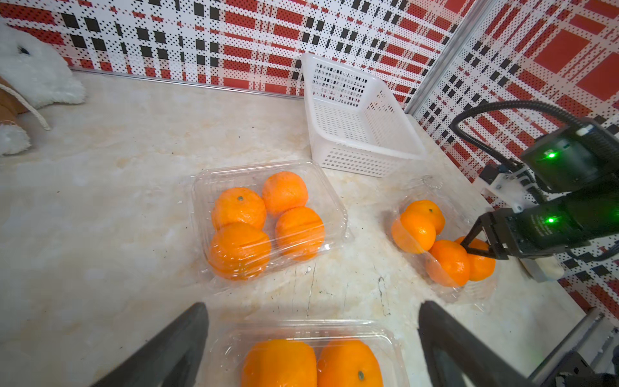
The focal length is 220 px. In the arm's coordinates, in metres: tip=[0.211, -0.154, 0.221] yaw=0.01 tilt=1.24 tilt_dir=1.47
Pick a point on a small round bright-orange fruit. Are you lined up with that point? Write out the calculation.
Small round bright-orange fruit: pixel (284, 190)
Going straight down, the gripper lands at: (262, 365)
Error right in the picture ~ 0.000 m
Error up in the picture ~ 0.199 m
Picture right, in the arm's axes = (cos(yaw), sin(yaw)) = (cos(0.01), sin(0.01)) = (1.000, 0.010)
Picture up, in the arm's axes = (-sin(yaw), cos(yaw)) = (-0.010, 1.000)
Move = error right * picture right + error up * picture up = 0.000 * (1.000, 0.010) + 0.199 * (-0.010, 1.000) = (-0.002, 0.199) m
Target = tip + move = (0.211, -0.154) + (-0.002, 0.199) = (0.209, 0.045) m
Distance to move = sqrt((-0.002)**2 + 0.199**2) = 0.199 m
Lined up (within 0.02 m)? 0.199 >= 0.02, so no
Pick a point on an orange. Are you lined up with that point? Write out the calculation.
Orange: pixel (280, 362)
Going straight down, the gripper lands at: (262, 365)
Error right in the picture ~ 0.016 m
Error up in the picture ~ 0.003 m
Picture right, in the arm's axes = (cos(yaw), sin(yaw)) = (cos(0.01), sin(0.01)) = (1.000, 0.010)
Picture up, in the arm's axes = (-sin(yaw), cos(yaw)) = (-0.010, 1.000)
Move = error right * picture right + error up * picture up = 0.016 * (1.000, 0.010) + 0.003 * (-0.010, 1.000) = (0.016, 0.003) m
Target = tip + move = (0.211, -0.154) + (0.016, 0.003) = (0.227, -0.151) m
Distance to move = sqrt(0.016**2 + 0.003**2) = 0.016 m
Lined up (within 0.02 m)? 0.016 < 0.02, so yes
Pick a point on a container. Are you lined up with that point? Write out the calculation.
Container: pixel (317, 332)
Going straight down, the gripper lands at: (262, 365)
Error right in the picture ~ 0.072 m
Error up in the picture ~ 0.042 m
Picture right, in the arm's axes = (cos(yaw), sin(yaw)) = (cos(0.01), sin(0.01)) = (1.000, 0.010)
Picture up, in the arm's axes = (-sin(yaw), cos(yaw)) = (-0.010, 1.000)
Move = error right * picture right + error up * picture up = 0.072 * (1.000, 0.010) + 0.042 * (-0.010, 1.000) = (0.072, 0.043) m
Target = tip + move = (0.211, -0.154) + (0.072, 0.043) = (0.283, -0.111) m
Distance to move = sqrt(0.072**2 + 0.043**2) = 0.084 m
Lined up (within 0.02 m)? 0.084 >= 0.02, so no
